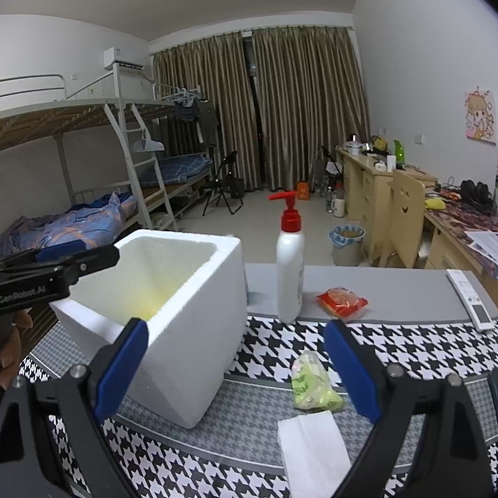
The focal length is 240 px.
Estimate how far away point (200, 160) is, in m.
3.45
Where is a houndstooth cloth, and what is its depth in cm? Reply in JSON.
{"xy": [412, 341], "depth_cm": 27.9}
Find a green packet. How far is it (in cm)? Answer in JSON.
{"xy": [314, 384], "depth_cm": 23.2}
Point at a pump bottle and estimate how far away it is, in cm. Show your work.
Position in the image: (290, 270)
Edges: (276, 257), (303, 255)
Size in the image = √((303 − 276)² + (257 − 255)²) = 27 px
Actual size ≈ 3.7 cm
Distance from the camera = focal length × actual size / size in the image = 240 × 3.7 / 27 = 32.9 cm
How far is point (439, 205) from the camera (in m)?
0.71
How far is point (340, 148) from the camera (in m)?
2.88
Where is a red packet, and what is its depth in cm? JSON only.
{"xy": [341, 300], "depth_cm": 35.9}
